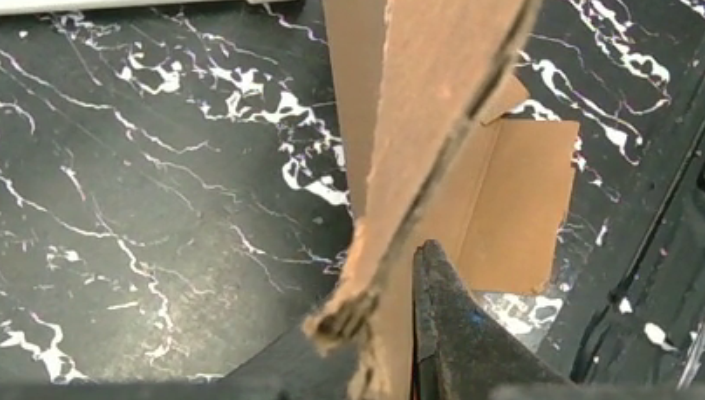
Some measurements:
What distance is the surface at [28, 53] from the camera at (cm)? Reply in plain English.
Seen from the camera, the surface at [28, 53] lies at a depth of 52.7 cm.
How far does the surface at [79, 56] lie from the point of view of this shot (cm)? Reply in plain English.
The surface at [79, 56] sits 53.2 cm from the camera.
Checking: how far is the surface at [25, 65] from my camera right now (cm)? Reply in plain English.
The camera sees the surface at [25, 65] at a depth of 52.3 cm.
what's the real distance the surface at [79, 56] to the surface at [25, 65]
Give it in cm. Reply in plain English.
A string stretched from the surface at [79, 56] to the surface at [25, 65] would measure 3.5 cm.
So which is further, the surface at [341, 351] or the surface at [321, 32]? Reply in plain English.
As for the surface at [341, 351] and the surface at [321, 32], the farther away is the surface at [321, 32].
